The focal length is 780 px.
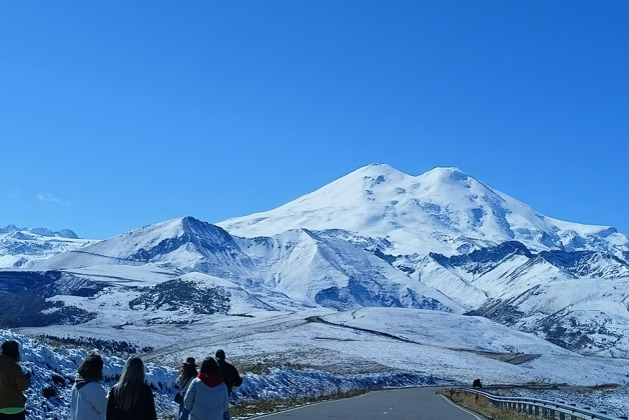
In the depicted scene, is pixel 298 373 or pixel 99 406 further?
pixel 298 373

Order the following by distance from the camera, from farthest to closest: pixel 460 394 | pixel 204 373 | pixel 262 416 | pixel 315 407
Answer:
pixel 460 394 > pixel 315 407 > pixel 262 416 > pixel 204 373

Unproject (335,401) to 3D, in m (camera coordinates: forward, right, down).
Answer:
(33.84, 0.93, 8.26)

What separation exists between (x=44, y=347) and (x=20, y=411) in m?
10.9

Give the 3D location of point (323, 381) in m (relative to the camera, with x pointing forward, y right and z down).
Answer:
(45.53, 0.55, 9.95)

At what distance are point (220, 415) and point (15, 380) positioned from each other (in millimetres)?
2603

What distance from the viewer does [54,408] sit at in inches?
666

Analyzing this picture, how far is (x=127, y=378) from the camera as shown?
858 cm

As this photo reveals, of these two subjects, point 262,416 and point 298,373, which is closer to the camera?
point 262,416

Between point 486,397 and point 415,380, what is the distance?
3514cm

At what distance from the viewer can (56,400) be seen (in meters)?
17.3

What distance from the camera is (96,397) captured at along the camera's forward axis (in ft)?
28.4

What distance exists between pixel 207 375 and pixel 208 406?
398 mm

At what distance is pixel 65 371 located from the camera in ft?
63.4

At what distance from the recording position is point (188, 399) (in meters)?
10.3

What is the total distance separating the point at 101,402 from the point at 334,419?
14.4 metres

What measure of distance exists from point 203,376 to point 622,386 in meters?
69.6

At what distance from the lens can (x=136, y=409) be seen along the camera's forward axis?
28.2 ft

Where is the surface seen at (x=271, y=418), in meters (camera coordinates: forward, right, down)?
(21.91, -1.21, 5.82)

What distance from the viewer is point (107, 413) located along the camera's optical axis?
29.1ft

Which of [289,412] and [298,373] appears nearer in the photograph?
[289,412]

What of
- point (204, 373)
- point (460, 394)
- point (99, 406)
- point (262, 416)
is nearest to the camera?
point (99, 406)

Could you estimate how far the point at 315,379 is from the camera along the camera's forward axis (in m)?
44.0
